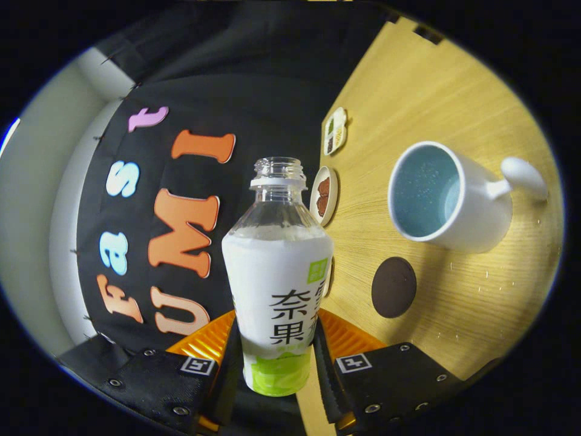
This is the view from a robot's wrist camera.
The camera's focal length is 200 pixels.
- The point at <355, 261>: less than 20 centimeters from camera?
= No.
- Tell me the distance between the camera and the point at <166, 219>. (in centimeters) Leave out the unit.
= 69.1
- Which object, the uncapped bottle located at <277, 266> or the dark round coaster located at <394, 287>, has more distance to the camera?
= dark round coaster
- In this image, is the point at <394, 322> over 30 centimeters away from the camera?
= No.
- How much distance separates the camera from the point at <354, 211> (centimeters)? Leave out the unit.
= 42.4
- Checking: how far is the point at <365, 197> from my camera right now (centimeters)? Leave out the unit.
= 39.2
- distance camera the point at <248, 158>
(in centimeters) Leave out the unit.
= 77.2
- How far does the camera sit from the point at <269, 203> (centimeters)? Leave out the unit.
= 9.8
